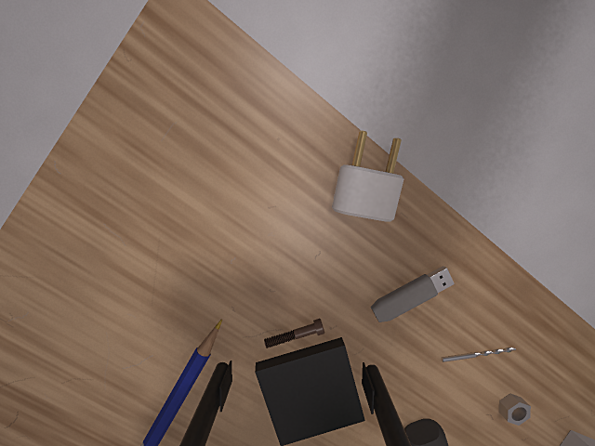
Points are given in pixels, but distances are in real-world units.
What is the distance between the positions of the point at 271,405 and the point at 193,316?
0.241 feet

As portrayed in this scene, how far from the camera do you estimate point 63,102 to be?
156 millimetres

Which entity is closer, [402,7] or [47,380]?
[402,7]

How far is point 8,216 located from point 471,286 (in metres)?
0.27

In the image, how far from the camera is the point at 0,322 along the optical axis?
0.569 ft

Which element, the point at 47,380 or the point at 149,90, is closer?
the point at 149,90

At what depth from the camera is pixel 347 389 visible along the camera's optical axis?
190 millimetres

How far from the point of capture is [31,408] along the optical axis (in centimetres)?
18.5

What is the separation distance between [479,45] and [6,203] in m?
0.27

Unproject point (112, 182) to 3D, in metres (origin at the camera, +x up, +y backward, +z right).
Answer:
(0.022, -0.164, -0.099)

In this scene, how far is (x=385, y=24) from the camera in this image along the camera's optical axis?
0.16m

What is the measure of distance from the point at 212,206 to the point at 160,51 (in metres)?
0.08

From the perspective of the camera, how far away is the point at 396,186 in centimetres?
15.9

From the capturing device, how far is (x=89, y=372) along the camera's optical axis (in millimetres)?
183

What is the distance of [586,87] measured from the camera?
6.95 inches

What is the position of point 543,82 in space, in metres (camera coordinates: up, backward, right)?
(0.080, -0.174, 0.140)

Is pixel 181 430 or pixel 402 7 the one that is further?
pixel 181 430

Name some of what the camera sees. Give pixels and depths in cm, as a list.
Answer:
- bolt (296, 334): 18.2 cm
- nut (518, 412): 21.1 cm
- pencil (181, 389): 18.0 cm
- tile (310, 391): 18.8 cm
- plug (412, 295): 18.2 cm
